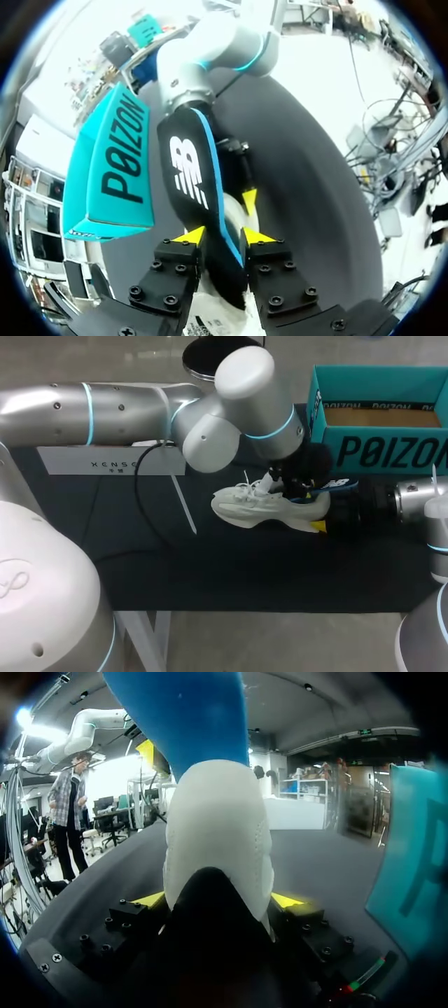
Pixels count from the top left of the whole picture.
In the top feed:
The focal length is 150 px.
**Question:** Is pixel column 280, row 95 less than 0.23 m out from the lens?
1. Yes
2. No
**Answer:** 2.

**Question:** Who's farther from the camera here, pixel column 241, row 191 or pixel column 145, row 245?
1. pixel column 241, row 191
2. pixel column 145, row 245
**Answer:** 2.

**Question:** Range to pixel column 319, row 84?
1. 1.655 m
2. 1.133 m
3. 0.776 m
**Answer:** 2.

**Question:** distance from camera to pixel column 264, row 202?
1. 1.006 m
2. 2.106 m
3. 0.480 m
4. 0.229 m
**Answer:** 4.

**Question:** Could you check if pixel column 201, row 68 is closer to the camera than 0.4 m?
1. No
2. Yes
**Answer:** 2.

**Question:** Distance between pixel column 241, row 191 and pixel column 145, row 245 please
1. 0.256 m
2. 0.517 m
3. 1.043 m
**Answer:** 1.

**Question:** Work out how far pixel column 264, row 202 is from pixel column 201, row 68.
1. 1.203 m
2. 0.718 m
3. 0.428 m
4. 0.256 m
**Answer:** 4.

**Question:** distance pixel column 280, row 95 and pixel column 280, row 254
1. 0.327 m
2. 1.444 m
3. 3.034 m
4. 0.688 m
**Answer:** 1.

